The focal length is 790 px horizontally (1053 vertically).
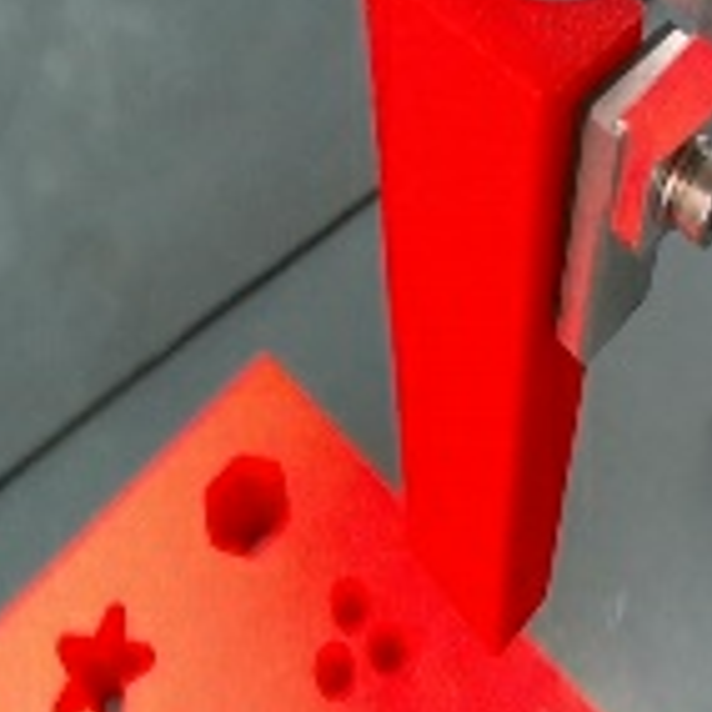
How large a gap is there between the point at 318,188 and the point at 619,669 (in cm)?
25.7

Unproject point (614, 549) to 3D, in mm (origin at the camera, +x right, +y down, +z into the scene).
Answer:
(121, 68, 357)

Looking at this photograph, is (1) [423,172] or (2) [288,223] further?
(2) [288,223]

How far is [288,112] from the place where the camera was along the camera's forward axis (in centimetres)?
45.3

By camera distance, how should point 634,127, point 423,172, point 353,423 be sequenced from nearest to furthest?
point 634,127
point 423,172
point 353,423

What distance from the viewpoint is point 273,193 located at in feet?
1.479

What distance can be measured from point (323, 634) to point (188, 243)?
7.82 inches

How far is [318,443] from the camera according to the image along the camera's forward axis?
1.122 ft

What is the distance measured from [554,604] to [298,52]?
267mm

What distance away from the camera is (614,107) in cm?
11.0

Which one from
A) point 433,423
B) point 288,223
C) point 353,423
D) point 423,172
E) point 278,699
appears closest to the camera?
point 423,172

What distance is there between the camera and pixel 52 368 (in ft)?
1.356

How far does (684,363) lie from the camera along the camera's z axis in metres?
0.401

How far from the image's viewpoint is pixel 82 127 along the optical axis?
1.359 ft

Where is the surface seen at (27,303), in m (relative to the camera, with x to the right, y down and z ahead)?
(-0.160, -0.019, 0.409)

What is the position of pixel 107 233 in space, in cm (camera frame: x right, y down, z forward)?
(-12.5, -4.7, 42.1)

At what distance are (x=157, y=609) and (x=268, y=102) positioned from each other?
0.226 m

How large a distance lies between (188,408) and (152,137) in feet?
0.353

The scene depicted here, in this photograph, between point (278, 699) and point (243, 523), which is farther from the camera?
point (243, 523)

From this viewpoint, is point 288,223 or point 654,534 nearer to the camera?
point 654,534

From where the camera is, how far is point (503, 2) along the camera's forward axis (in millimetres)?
125

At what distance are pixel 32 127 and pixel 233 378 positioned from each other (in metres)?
0.133

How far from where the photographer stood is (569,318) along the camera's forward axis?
0.439 ft
